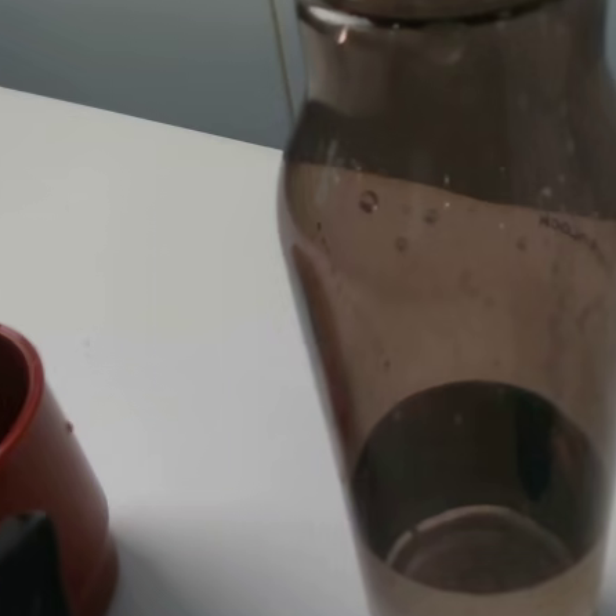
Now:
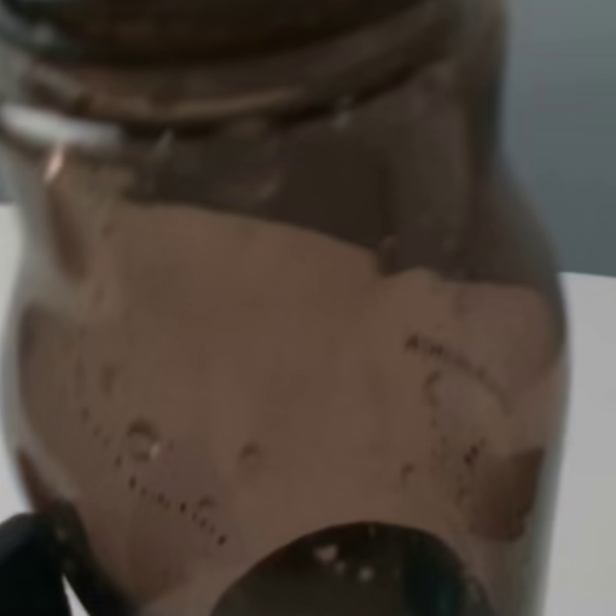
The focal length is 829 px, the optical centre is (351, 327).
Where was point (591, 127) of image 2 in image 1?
out of view
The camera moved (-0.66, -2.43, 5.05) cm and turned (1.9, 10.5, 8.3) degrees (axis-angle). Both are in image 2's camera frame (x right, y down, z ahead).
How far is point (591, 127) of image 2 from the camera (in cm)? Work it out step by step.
Same point in image 1: out of view, so can't triangulate
Depth by eye ≈ 46.5 cm
